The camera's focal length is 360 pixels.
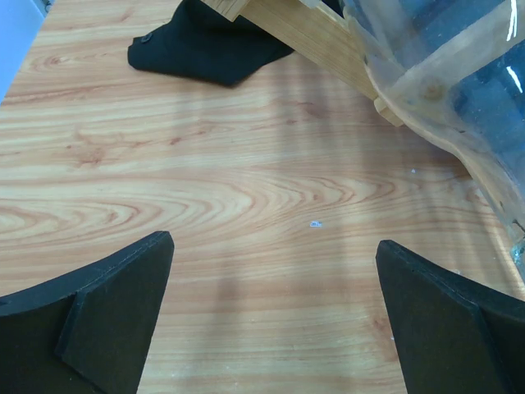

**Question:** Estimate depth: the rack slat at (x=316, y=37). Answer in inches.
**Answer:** 5.7 inches

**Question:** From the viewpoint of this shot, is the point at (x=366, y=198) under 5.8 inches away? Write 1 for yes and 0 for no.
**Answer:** 0

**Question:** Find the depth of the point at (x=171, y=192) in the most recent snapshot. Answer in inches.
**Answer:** 10.5 inches

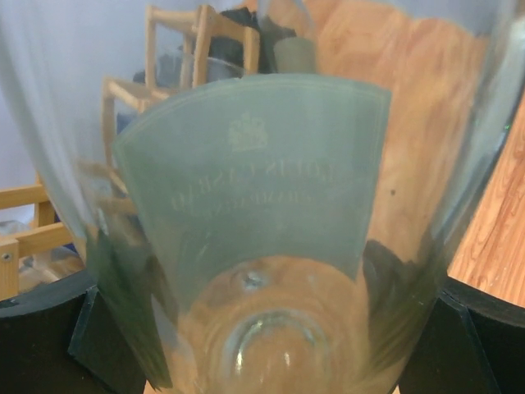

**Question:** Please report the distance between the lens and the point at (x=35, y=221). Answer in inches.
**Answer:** 16.4 inches

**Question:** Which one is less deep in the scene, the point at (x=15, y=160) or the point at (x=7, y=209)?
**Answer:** the point at (x=7, y=209)

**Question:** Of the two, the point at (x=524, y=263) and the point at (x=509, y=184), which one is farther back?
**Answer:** the point at (x=509, y=184)

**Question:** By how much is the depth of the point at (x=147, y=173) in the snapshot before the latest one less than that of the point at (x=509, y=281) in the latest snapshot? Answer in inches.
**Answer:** 4.5 inches

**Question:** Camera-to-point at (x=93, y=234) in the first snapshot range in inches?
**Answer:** 10.0 inches

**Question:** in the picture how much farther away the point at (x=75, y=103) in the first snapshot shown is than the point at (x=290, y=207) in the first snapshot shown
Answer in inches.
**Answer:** 3.2 inches

